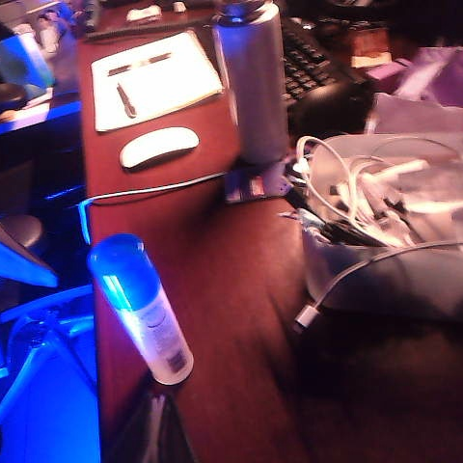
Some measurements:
distance the box seen at (x=395, y=240) and the glue seen at (x=142, y=309)
20.4 centimetres
how far away is the glue from the camera in this shot
30.1 centimetres
Give your best guess for how wide the glue is.
3.8 centimetres
Estimate the camera's range to the box.
34.6 centimetres
